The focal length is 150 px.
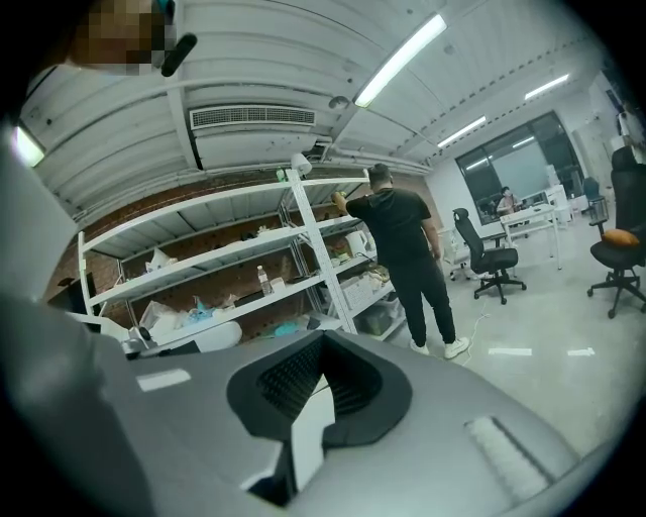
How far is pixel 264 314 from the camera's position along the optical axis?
1.527 m

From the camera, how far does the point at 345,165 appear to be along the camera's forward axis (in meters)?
2.310

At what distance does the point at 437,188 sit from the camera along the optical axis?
3.643m

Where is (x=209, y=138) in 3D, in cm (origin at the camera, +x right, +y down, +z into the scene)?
(-106.8, -109.1, 100.3)

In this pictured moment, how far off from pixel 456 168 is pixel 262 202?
4828 mm

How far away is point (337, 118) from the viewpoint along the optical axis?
5.471 feet

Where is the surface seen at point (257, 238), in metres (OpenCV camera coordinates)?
(-0.477, -0.126, 1.037)

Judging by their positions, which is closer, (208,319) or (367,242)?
(208,319)

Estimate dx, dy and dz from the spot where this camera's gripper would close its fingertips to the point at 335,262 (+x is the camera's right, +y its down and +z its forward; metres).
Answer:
(0.104, -0.003, 1.234)

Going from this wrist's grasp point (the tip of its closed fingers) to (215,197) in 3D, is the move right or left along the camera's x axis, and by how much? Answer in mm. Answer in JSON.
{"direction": "left", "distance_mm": 787}

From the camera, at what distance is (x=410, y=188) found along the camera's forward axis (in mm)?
3419

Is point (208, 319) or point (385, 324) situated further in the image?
point (385, 324)

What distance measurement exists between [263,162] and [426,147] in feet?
12.029

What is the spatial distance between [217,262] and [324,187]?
49.88 inches

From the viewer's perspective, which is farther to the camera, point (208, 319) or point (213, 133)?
point (213, 133)

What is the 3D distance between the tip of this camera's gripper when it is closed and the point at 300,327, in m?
1.343

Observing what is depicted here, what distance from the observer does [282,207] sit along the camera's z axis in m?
1.761

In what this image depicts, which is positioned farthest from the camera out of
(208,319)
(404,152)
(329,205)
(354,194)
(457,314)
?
(404,152)

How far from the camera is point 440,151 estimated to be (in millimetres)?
2938

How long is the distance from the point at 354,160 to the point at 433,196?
3166mm

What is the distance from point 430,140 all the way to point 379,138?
131.1cm

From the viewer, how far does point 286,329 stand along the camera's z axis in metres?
1.101

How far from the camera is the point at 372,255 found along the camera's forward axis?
1.476m

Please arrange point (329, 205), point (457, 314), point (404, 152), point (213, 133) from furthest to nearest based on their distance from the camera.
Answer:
1. point (404, 152)
2. point (329, 205)
3. point (457, 314)
4. point (213, 133)

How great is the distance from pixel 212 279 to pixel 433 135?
4.269 metres

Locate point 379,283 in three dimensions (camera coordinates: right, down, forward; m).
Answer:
(0.557, 0.276, 1.506)

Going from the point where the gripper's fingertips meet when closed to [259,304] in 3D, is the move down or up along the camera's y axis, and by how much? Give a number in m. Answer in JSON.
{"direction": "down", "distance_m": 0.274}
